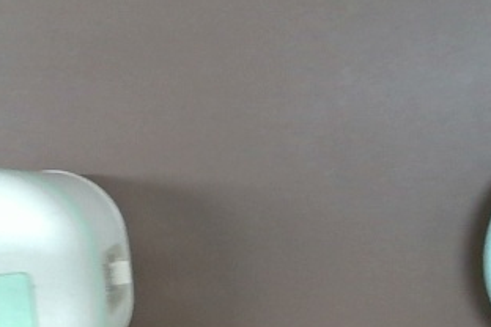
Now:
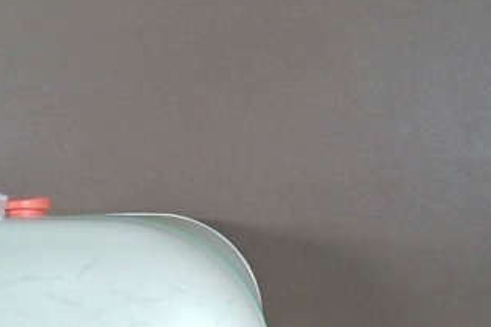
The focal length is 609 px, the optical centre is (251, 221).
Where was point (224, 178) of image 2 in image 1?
[100, 143]
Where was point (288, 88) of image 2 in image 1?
[142, 75]
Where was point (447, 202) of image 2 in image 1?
[263, 152]
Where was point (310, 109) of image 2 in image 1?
[159, 89]
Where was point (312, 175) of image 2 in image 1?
[163, 138]
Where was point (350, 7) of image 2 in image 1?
[183, 13]
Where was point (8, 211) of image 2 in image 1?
out of view
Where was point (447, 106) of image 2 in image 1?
[259, 82]
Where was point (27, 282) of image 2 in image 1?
out of view
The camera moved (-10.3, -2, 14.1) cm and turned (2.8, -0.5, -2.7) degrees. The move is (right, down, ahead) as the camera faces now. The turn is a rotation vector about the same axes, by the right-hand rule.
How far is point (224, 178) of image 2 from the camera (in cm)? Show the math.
Match in image 1: (100, 143)
Lens distortion: small
With the camera's turn undone = (100, 143) rotated by (-2.8, 0.5, 2.7) degrees = (110, 166)
Shift in x = 110 − 224 = -114 px
Pixels from centre = 110 − 251 = -141 px
Depth = (focal length × move right − pixels from centre × move ahead) ÷ shift = (609 × (-10.3) − (-141) × 14.1) ÷ (-114) = (-6272.7 − (-1988.1)) ÷ (-114) = -4284.6 ÷ (-114) = 37.6 cm
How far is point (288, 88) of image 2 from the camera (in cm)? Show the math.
Match in image 1: (142, 75)
Lens distortion: small
With the camera's turn undone = (142, 75) rotated by (-2.8, 0.5, 2.7) degrees = (155, 102)
Shift in x = 155 − 288 = -133 px
Pixels from centre = 155 − 251 = -96 px
Depth = (focal length × move right − pixels from centre × move ahead) ÷ shift = (609 × (-10.3) − (-96) × 14.1) ÷ (-133) = (-6272.7 − (-1353.6)) ÷ (-133) = -4919.1 ÷ (-133) = 37.0 cm
